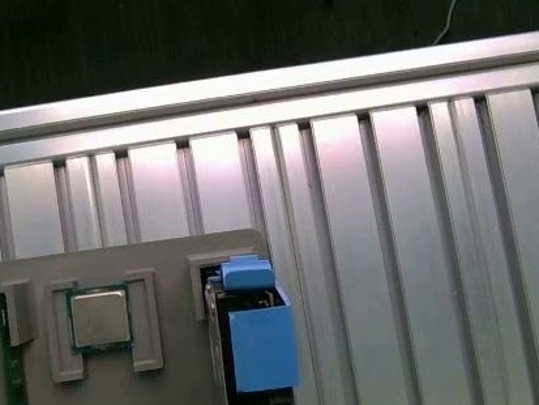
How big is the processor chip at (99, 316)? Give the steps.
Actual size: about 3.5 cm
Edges: (96, 287), (103, 348)
Apparent size = sqrt((103 - 96)^2 + (348 - 287)^2) = 61 px
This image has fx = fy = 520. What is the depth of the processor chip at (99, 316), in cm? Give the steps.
Distance from the camera = focal length * actual size / apparent size = 520 * 3.5 / 61 = 29.8 cm
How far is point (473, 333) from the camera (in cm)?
32.4
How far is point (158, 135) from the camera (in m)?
0.33
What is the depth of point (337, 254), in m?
0.33
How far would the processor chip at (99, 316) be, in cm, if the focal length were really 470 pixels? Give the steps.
Distance from the camera = focal length * actual size / apparent size = 470 * 3.5 / 61 = 27.0 cm
